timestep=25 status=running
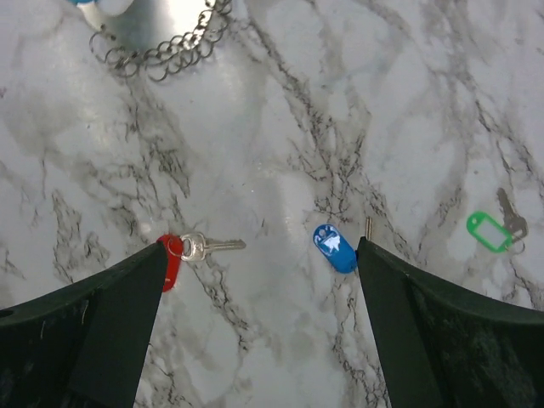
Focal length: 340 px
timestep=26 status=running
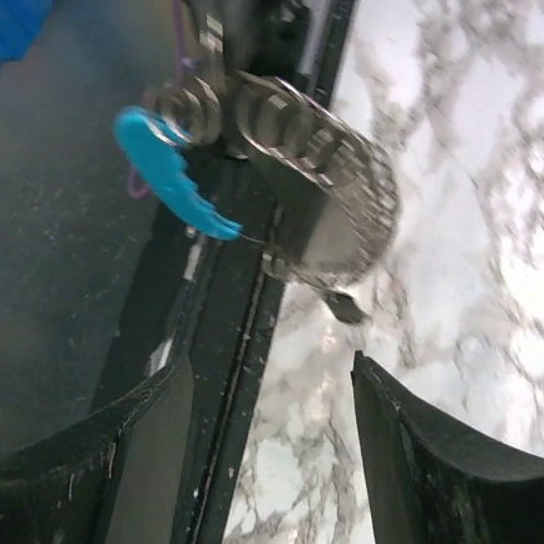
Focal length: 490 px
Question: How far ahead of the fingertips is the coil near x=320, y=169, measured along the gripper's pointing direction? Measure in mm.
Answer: 55

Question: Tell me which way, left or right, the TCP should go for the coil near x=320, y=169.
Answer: right

